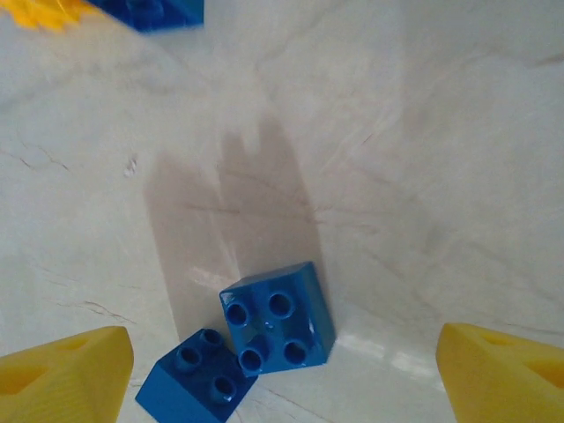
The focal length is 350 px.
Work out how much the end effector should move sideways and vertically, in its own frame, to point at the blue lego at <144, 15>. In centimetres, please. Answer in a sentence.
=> To center the blue lego at <144, 15> on the tool axis, the gripper moves 5.3 cm left and 8.2 cm up.
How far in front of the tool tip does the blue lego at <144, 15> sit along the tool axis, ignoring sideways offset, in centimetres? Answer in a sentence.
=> In the pointing direction, the distance still to close between the jaws and the blue lego at <144, 15> is 8.2 cm.
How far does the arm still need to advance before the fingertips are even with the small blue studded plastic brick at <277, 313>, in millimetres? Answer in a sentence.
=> Moving straight along its axis, the tool tip reaches the level of the small blue studded plastic brick at <277, 313> after 18 mm.
